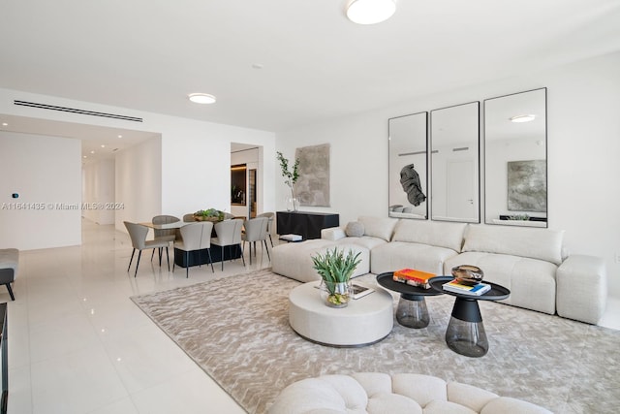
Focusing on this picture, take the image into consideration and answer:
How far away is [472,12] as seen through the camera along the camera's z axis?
2.84 m

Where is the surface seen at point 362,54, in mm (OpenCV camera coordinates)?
(631, -1819, 3703)

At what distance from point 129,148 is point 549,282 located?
379 inches

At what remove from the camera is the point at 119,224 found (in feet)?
32.6

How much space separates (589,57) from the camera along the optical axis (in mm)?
3854

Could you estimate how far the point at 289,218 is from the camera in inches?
290

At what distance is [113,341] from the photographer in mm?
2705

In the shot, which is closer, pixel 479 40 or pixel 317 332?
pixel 317 332

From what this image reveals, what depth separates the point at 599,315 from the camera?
2.95 metres

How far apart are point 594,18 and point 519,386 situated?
3.42 m

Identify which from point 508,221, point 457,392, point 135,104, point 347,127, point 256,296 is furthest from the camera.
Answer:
point 347,127

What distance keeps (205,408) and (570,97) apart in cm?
526

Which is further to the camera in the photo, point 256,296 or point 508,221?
point 508,221

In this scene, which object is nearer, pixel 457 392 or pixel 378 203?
pixel 457 392

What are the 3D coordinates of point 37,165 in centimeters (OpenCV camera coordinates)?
(-611, -93, 693)

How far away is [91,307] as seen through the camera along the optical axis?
3475 millimetres

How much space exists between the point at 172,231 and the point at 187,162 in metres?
1.84

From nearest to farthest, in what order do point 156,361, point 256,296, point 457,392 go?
1. point 457,392
2. point 156,361
3. point 256,296

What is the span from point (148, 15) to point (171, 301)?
299 centimetres

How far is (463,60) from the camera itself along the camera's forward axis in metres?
3.90

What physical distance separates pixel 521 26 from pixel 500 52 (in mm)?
598

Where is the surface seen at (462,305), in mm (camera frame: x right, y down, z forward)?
(1261, 817, 2561)

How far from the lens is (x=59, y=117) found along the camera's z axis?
5.43 m
